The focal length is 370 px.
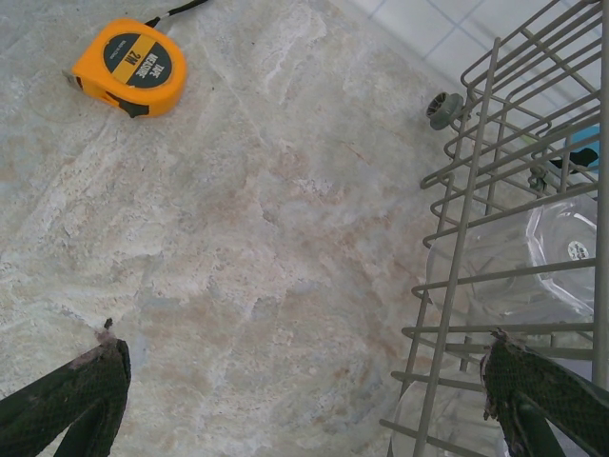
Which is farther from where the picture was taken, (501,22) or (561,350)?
(501,22)

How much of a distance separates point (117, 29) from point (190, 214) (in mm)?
128

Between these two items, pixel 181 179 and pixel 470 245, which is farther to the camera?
pixel 181 179

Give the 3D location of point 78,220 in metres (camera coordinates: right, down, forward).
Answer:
(-0.134, -0.006, 0.220)

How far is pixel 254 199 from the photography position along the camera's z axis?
270 mm

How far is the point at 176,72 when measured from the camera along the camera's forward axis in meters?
0.248

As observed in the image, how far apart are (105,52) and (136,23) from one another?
0.033 m

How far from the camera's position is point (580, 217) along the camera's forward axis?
0.658 ft

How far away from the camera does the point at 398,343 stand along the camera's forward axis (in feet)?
0.945

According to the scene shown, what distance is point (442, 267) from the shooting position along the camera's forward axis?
0.985ft

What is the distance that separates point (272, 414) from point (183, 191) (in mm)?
156

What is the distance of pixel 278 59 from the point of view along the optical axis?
31.2cm

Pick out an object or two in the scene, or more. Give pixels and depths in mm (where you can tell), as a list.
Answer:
- rack (476,171)
- orange tape measure (128,67): 235 mm

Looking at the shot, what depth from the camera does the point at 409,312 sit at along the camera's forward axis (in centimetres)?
30.0

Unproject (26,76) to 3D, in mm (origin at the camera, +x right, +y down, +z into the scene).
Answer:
(-172, -95, 228)

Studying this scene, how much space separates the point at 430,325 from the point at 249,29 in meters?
0.285

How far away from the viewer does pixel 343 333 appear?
0.890 feet

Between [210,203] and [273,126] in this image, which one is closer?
[210,203]
